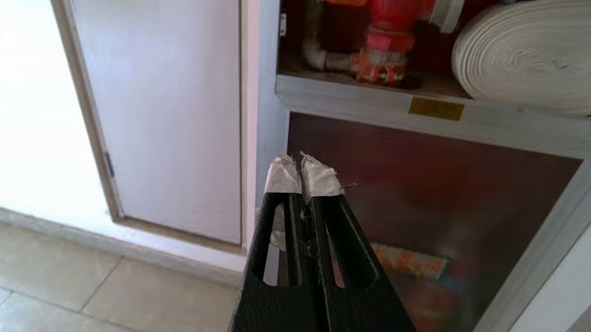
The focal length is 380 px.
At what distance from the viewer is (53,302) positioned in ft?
4.575

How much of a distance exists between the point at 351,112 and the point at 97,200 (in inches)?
45.12

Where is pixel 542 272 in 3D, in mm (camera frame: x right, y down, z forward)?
(560, 243, 900)

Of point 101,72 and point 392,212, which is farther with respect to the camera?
point 101,72

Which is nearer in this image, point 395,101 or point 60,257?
point 395,101

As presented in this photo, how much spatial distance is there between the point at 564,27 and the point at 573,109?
0.145 m

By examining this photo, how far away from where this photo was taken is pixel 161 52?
1.065m

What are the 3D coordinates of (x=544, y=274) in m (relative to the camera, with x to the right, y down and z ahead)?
(0.566, 0.247, 0.900)

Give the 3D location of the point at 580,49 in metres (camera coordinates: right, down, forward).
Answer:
(0.474, -0.193, 0.682)

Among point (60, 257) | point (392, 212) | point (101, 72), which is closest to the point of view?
point (392, 212)

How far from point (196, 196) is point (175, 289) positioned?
0.425 meters

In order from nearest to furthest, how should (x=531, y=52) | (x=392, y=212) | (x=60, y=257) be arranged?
(x=531, y=52) < (x=392, y=212) < (x=60, y=257)

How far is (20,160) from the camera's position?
1.451 metres

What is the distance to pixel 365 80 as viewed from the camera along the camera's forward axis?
31.46 inches

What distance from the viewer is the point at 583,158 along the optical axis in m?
0.737

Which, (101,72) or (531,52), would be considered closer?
(531,52)

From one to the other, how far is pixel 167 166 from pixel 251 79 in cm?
49.2

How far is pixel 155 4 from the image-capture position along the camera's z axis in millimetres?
991

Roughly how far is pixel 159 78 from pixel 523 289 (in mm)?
1107

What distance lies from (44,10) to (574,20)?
4.037 ft

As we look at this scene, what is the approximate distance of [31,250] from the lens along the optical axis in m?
1.583

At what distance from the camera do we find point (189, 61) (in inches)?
41.77

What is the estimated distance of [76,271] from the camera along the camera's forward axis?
1.515 meters
